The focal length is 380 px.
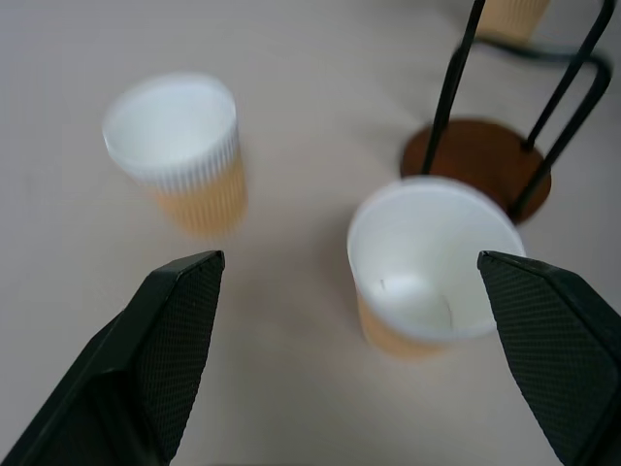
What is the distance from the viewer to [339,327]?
0.766 ft

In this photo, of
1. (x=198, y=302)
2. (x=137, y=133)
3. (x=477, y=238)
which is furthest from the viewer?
(x=137, y=133)

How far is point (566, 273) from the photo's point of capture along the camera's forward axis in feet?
0.253

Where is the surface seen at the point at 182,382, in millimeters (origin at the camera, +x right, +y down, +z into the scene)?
(-25, 29, 74)

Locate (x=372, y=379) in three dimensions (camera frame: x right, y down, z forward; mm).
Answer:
(34, 82, 217)

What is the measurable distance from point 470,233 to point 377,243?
0.046 m

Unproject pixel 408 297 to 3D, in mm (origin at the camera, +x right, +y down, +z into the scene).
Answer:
(58, 37, 231)

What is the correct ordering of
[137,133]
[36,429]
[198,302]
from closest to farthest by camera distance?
[36,429]
[198,302]
[137,133]

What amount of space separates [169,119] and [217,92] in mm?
38

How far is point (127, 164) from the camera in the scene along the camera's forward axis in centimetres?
19.2

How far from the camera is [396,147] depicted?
304mm

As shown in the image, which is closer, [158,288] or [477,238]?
[158,288]

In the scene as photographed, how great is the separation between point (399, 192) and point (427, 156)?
0.088m

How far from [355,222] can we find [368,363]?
0.093 m

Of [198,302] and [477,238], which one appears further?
[477,238]

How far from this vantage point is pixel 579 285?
0.240ft

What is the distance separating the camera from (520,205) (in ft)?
0.828

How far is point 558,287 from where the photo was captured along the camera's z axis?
0.073 m

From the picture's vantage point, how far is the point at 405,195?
7.20 inches

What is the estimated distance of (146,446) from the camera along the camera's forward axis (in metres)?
0.064

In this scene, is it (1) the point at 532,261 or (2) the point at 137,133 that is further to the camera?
(2) the point at 137,133

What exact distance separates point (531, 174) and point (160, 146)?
25.7 cm

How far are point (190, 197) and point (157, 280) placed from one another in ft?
0.489
